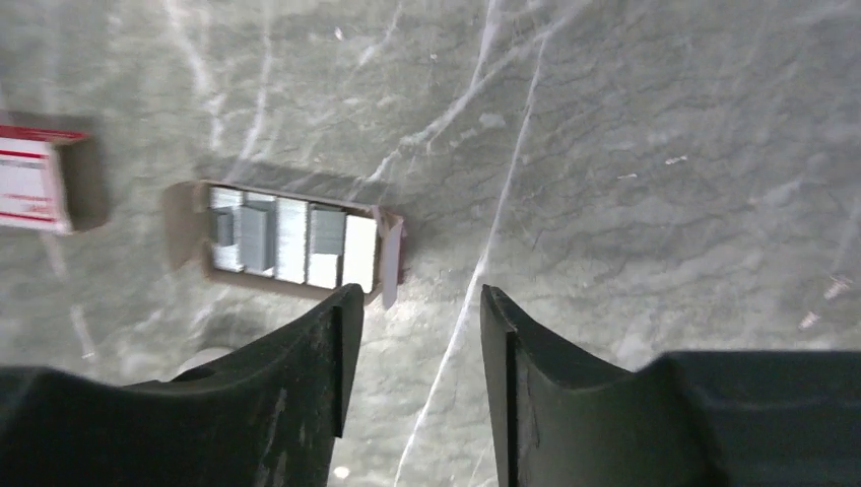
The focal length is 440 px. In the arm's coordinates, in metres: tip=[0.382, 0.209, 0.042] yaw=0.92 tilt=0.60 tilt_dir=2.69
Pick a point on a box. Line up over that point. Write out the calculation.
Box: at (55, 202)
Where the gripper would land: (434, 265)
Error right in the picture ≈ -0.146 m
Error up in the picture ≈ 0.026 m
Picture right, in the arm's axes = (cos(yaw), sin(yaw)) = (cos(0.92), sin(0.92)) = (0.606, 0.796)
Picture up, in the arm's axes = (-sin(yaw), cos(yaw)) = (-0.796, 0.606)
Move = error right · picture right + error up · picture up = -0.146 · (0.606, 0.796) + 0.026 · (-0.796, 0.606) = (-0.109, -0.100) m
Target = tip + move = (0.382, 0.209) + (-0.109, -0.100) = (0.273, 0.109) m
Distance to move = √((-0.109)² + (-0.100)²) = 0.148 m
Lined up before the move (within 0.02 m)? 0.148 ≥ 0.02, so no
